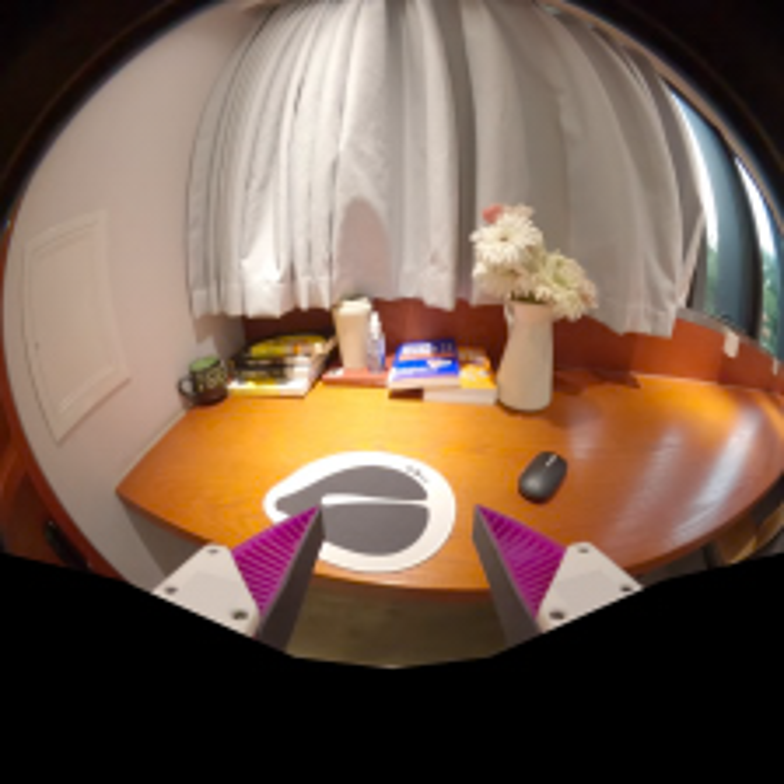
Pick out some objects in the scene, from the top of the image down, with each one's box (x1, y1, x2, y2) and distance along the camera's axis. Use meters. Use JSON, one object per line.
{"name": "white flower vase", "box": [497, 301, 553, 413], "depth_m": 0.559}
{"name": "clear plastic bottle", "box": [368, 312, 385, 371], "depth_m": 0.665}
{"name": "book", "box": [388, 340, 458, 388], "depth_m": 0.673}
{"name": "book", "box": [424, 346, 497, 406], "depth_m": 0.616}
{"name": "book", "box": [228, 354, 326, 396], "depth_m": 0.679}
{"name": "dark green mug", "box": [178, 357, 228, 406], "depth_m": 0.606}
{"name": "book", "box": [322, 364, 388, 388], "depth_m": 0.697}
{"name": "book", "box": [231, 364, 312, 382], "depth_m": 0.698}
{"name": "black computer mouse", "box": [518, 452, 567, 504], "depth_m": 0.391}
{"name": "gray white mouse pad", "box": [262, 452, 455, 570], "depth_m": 0.390}

